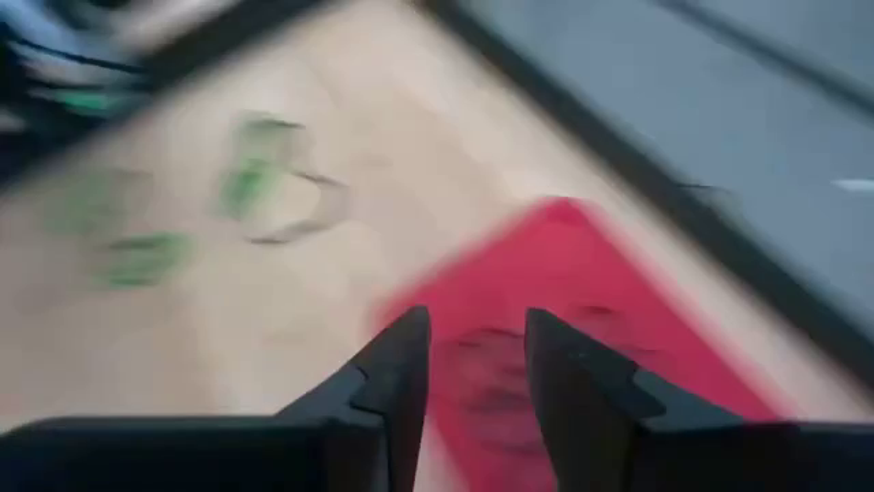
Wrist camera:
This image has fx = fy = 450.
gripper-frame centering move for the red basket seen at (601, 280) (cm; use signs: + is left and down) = [-8.3, 5.3]
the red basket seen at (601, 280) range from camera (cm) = 25.7
